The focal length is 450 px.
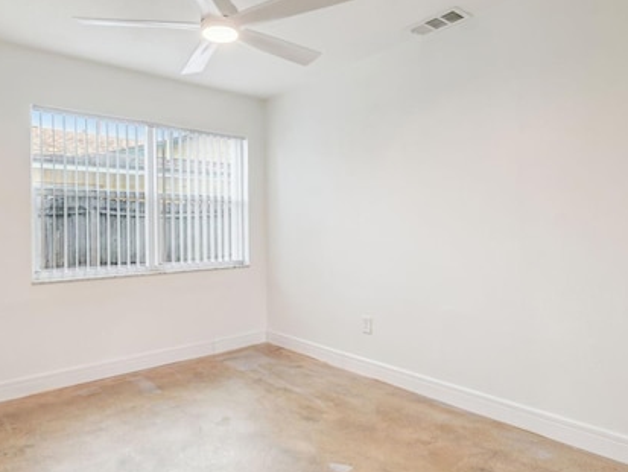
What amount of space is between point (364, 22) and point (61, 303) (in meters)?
2.90

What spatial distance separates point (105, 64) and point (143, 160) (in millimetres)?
802

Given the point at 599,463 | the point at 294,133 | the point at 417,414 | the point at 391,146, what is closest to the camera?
the point at 599,463

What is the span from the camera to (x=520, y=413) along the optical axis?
277 cm

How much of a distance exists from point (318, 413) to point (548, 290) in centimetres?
153

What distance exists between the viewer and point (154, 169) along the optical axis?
3722 millimetres

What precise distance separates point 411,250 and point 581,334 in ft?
3.70

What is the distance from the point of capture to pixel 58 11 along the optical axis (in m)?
2.48

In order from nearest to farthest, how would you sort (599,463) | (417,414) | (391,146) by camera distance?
(599,463) < (417,414) < (391,146)

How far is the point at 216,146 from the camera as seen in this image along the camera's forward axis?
4.23 m

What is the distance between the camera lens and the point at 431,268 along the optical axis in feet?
10.5

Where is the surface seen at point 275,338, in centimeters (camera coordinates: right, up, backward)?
(-39, -100, -443)

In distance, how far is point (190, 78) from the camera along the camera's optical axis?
149 inches

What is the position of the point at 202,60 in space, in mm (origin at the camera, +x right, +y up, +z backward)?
(-644, 1013, -2498)

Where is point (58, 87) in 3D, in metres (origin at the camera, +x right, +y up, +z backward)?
(-1.90, 1.10, -3.13)

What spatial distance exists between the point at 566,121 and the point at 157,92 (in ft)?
9.83

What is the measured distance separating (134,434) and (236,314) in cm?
186

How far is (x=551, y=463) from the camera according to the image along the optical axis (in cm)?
238

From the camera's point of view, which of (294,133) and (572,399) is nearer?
(572,399)

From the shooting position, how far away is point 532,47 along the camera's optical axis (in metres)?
2.66

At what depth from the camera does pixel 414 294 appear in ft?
10.9

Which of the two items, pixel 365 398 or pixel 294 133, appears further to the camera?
pixel 294 133
